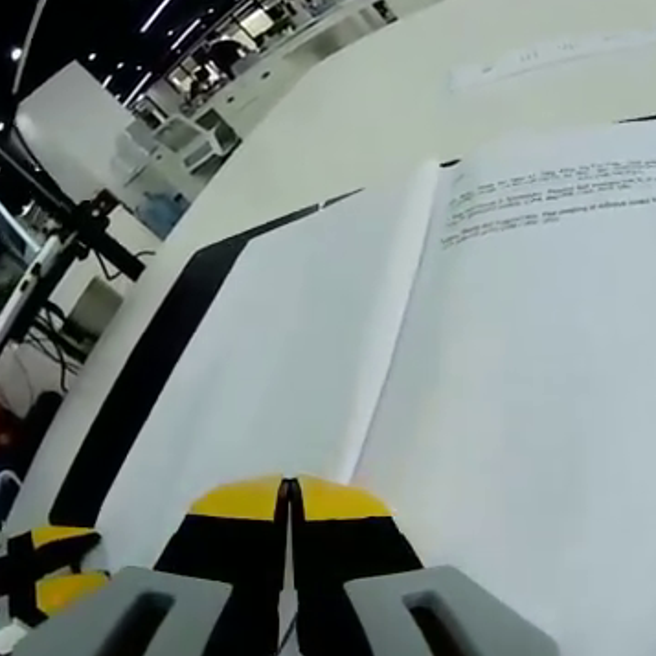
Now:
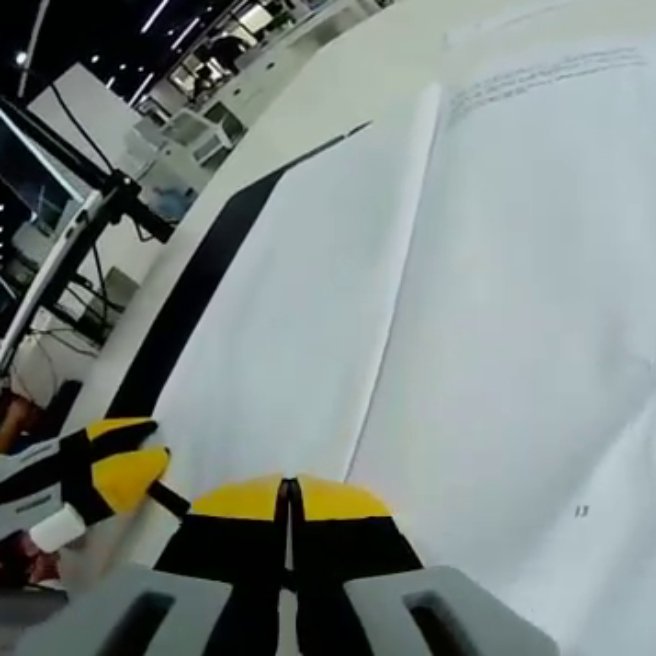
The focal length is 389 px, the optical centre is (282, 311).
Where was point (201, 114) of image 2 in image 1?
[193, 120]
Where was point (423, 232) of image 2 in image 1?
[378, 437]
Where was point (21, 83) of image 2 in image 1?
[15, 79]
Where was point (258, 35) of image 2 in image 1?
[258, 40]
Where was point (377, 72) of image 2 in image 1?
[366, 116]
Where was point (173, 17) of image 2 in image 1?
[173, 18]
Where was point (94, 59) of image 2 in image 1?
[91, 57]
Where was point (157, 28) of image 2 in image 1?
[156, 28]
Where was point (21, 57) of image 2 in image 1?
[16, 53]
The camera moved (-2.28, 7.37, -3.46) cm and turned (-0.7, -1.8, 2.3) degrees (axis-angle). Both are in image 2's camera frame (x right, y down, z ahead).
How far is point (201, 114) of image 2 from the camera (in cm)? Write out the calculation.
In image 1: (193, 120)
Lens distortion: too large to triangulate
Depth ≈ 287.5 cm
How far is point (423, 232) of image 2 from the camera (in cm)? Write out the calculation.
In image 1: (378, 437)
Lens distortion: too large to triangulate
Depth ≈ 15.7 cm
